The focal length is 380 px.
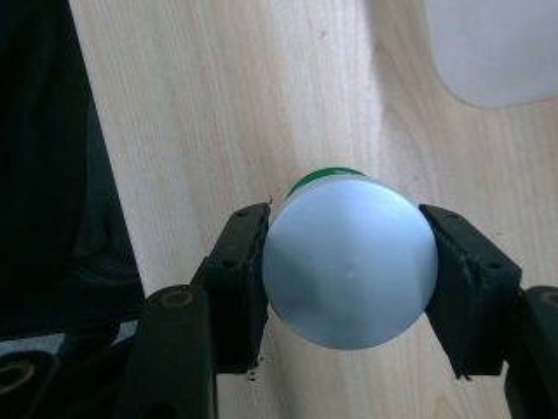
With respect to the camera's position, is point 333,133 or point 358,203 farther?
point 333,133

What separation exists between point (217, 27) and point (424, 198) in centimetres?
12.4

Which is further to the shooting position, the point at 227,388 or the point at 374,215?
the point at 227,388

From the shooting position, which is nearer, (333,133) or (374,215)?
(374,215)

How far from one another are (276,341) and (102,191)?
0.16 metres

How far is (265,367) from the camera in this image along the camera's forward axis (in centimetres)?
18.9

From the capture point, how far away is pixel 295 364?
188 millimetres

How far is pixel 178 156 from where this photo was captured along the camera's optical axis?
0.597 ft

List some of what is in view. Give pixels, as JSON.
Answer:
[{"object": "small bottle", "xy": [347, 271]}]

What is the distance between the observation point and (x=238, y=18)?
17.4 centimetres

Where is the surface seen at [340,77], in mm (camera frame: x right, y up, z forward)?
(29, 61, 172)

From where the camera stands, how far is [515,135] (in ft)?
0.55

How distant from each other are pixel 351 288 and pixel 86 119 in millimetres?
235

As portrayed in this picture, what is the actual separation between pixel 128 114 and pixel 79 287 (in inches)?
7.74

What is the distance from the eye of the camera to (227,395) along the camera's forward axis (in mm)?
192

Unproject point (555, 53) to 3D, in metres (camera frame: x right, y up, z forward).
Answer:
(0.127, 0.072, 0.164)

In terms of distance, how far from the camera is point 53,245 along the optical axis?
28.7cm

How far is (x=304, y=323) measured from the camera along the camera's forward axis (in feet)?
0.28
